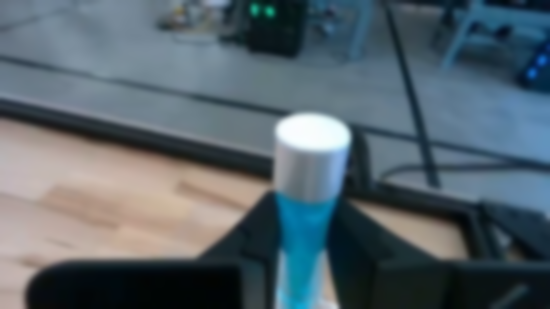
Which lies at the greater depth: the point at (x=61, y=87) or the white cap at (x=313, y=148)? The point at (x=61, y=87).
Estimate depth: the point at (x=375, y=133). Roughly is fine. 1.9 m.
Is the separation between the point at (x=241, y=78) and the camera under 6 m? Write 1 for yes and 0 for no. 1
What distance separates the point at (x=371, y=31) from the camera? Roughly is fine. 3.5 m.
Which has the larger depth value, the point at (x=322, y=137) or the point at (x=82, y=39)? The point at (x=82, y=39).
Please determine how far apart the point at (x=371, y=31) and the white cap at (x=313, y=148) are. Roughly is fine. 3.9 m.
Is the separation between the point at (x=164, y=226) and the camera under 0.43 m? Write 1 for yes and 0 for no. 1
